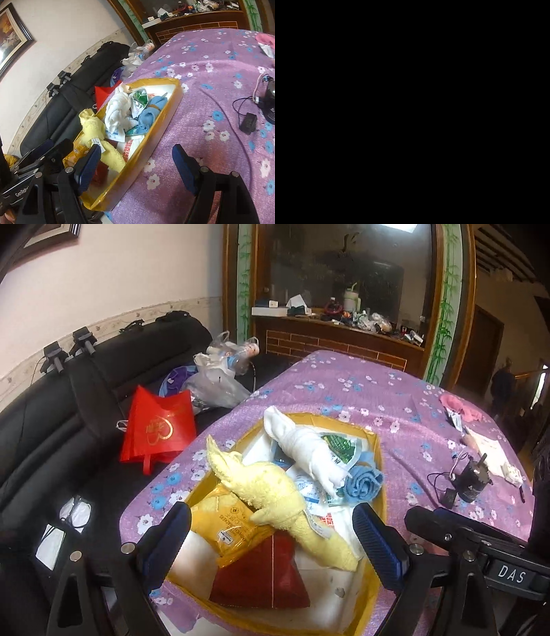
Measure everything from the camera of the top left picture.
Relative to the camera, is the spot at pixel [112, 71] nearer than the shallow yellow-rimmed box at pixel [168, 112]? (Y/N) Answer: N.
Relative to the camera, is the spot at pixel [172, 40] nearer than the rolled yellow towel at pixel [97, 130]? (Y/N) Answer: N.
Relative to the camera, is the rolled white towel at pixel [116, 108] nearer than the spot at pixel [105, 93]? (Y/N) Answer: Y.
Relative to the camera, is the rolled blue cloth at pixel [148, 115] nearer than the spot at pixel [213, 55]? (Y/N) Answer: Y.
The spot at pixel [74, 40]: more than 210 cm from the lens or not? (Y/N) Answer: N.
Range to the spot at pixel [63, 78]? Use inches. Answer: Close to 39.9 in.
